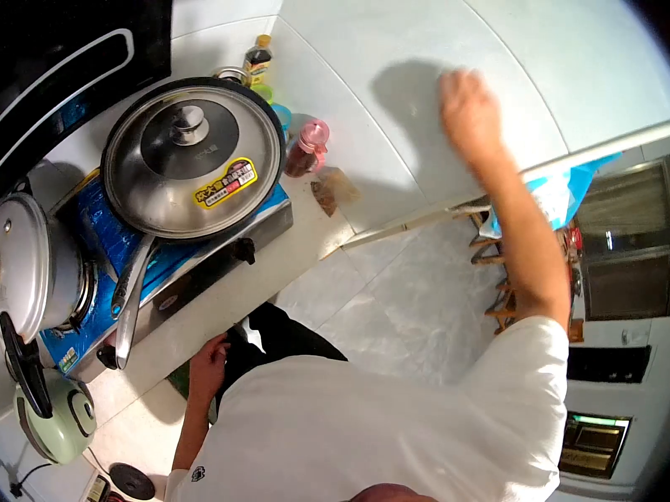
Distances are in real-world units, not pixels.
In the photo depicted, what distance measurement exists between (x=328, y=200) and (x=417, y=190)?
275 millimetres

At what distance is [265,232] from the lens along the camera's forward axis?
0.572 meters

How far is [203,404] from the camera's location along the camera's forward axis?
0.372 meters

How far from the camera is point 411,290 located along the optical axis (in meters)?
1.714

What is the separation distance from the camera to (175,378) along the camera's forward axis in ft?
1.605

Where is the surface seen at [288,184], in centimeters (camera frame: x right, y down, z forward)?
(-12.6, -18.1, 68.2)

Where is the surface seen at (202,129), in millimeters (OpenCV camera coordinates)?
(-199, -188, 325)

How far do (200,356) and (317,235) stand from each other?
1.396 feet

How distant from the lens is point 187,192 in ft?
1.286

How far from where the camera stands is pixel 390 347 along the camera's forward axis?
162.3cm

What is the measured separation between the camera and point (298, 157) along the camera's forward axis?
65.5 cm

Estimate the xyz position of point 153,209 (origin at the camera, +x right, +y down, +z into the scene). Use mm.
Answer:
(-301, -72, 348)

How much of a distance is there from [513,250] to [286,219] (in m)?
0.477

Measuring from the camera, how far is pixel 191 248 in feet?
1.475

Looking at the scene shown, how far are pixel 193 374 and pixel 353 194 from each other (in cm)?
53.7

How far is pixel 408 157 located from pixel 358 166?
15.2 cm

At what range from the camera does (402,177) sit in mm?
496

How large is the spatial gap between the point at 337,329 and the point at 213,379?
1.101m
